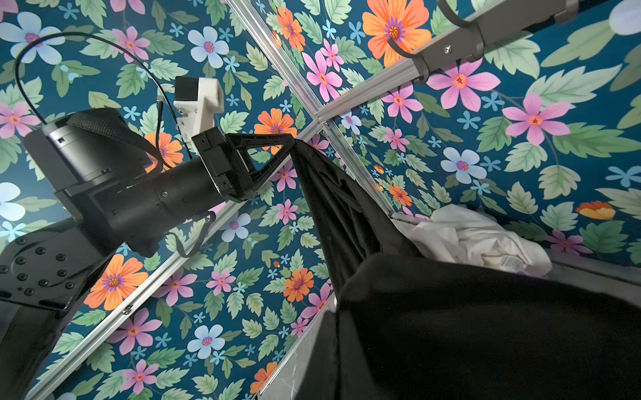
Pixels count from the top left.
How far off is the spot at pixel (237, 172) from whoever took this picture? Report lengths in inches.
10.0 in.
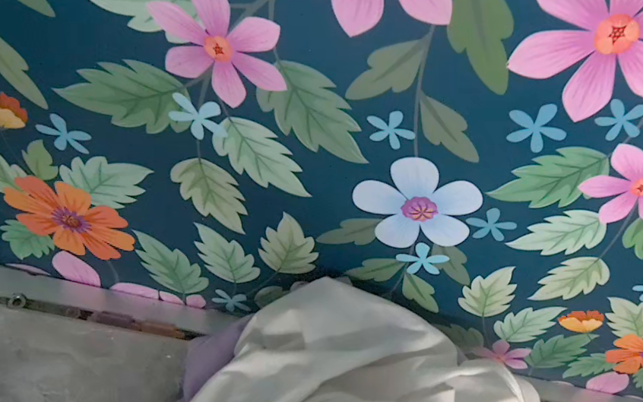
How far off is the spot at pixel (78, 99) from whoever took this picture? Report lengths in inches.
13.7 in.
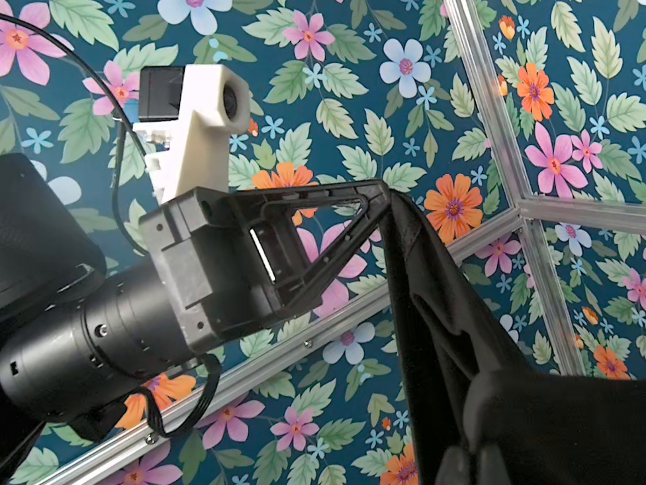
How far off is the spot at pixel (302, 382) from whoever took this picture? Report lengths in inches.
29.6 in.
